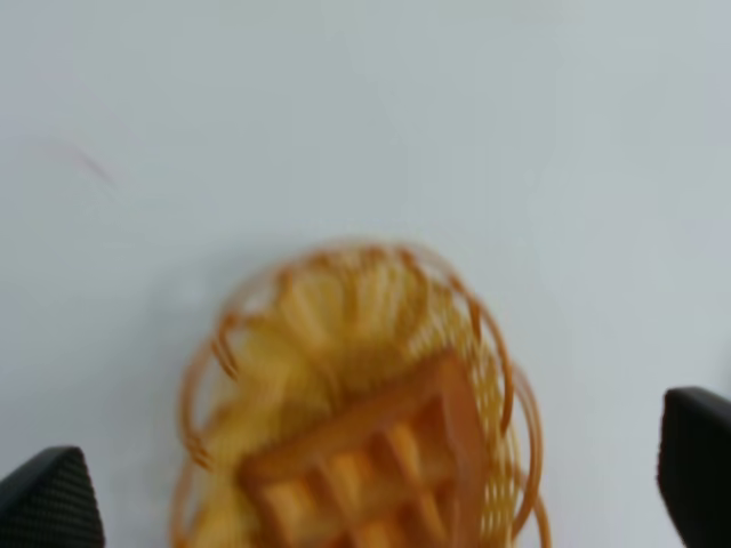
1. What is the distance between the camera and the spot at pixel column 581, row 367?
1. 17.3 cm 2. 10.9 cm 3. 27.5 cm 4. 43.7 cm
3.
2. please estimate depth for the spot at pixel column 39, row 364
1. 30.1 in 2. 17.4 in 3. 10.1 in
3.
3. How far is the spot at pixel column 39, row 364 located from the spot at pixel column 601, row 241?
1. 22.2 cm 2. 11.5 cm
1.
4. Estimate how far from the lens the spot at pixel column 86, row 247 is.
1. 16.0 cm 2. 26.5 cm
2.
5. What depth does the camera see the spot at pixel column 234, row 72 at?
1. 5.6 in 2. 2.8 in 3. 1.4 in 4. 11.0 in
4.
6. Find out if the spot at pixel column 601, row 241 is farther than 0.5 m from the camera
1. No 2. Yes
1.
